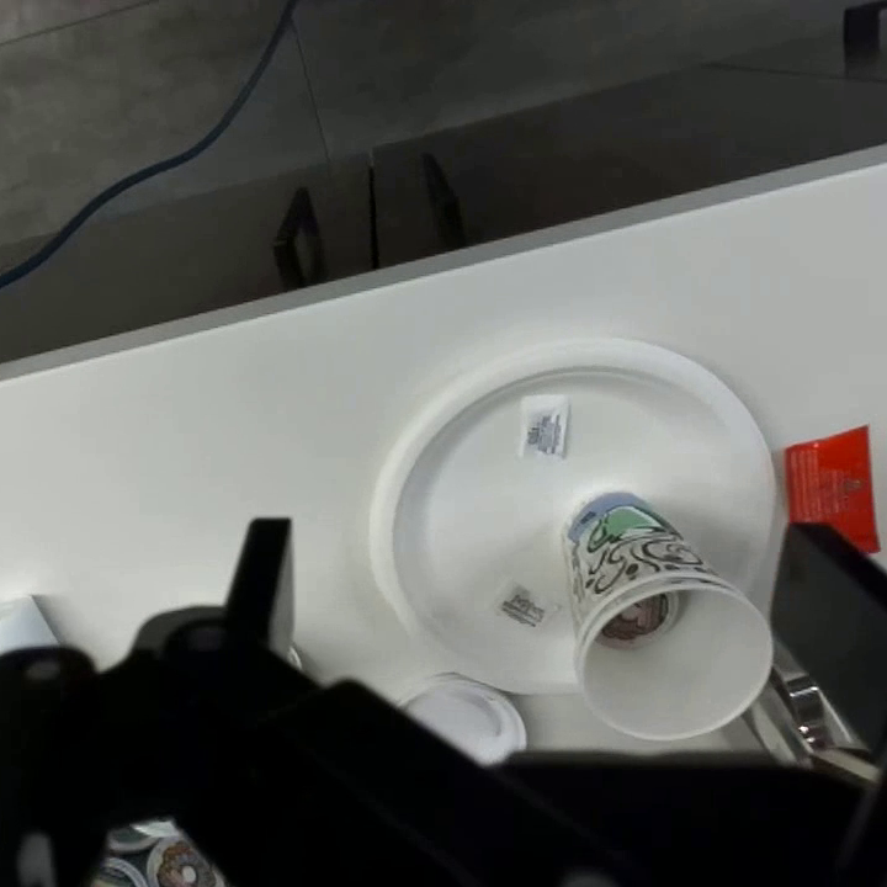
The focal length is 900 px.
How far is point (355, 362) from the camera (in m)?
0.490
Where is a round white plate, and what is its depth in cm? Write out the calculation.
Location: (473, 500)
Edges: (394, 607), (741, 402)
Size in pixels = sqrt((741 - 394)^2 + (607 - 402)^2) = 403 px
Physical size ≈ 22.3 cm
Depth = focal length * physical size / size in pixels = 900 * 22.3 / 403 = 49.8 cm
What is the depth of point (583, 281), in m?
0.474
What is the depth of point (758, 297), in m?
0.478
